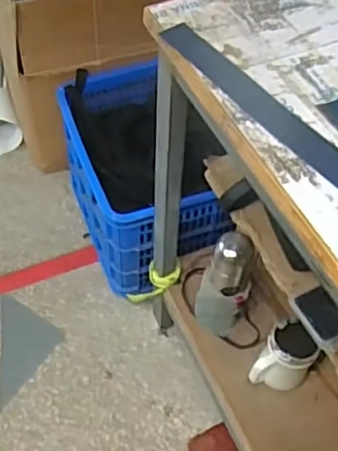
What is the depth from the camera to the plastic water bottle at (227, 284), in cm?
98.6
